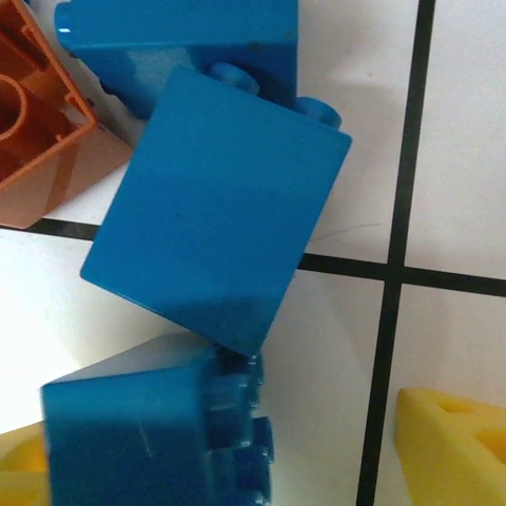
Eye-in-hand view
### If the upturned orange brick at pixel (11, 116) is tapped gently on its right side as the camera sees it, so it shifts a bit, are the blue brick at pixel (132, 422) and the upturned orange brick at pixel (11, 116) closer together or further apart afterwards?
further apart

### If the image centre were the origin and the x-axis pointed left, would the upturned orange brick at pixel (11, 116)'s x value be positive or negative?
positive

### If the image were displayed upside down on a monitor, which of the upturned orange brick at pixel (11, 116) or the blue brick at pixel (132, 422) would a viewer see further down the screen?
the upturned orange brick

### Pulled directly away from the camera, would the blue brick at pixel (132, 422) lead the way ahead of the upturned orange brick at pixel (11, 116)?
no

### Would a camera move just long enough to touch the upturned orange brick at pixel (11, 116) be too short to touch the blue brick at pixel (132, 422)?
no

